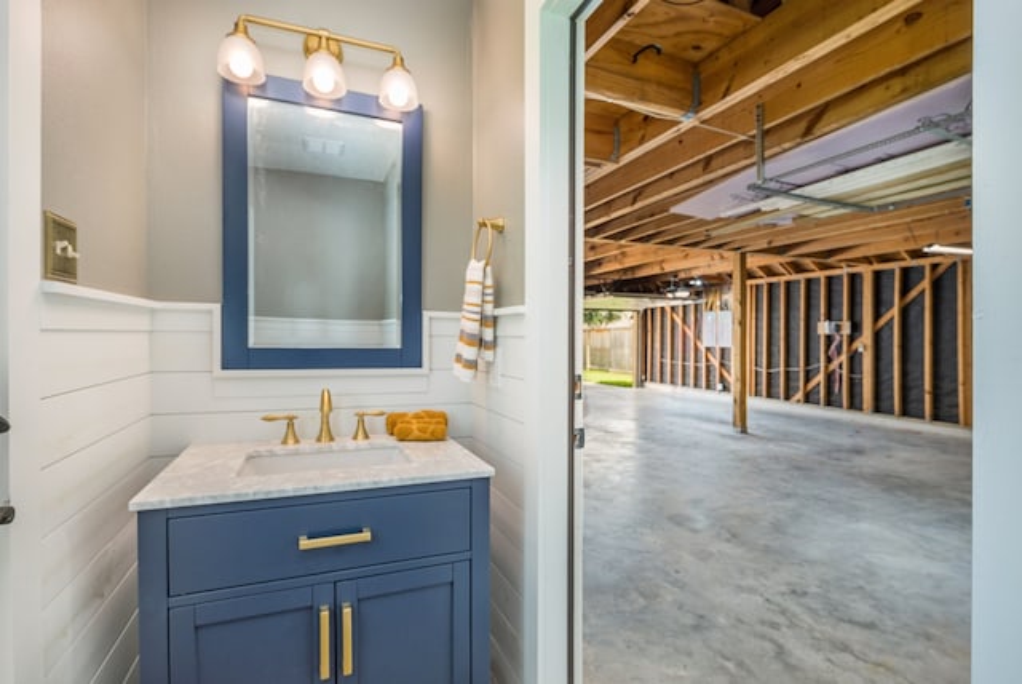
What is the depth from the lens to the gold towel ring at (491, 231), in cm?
169.6
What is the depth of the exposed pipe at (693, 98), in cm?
260.4
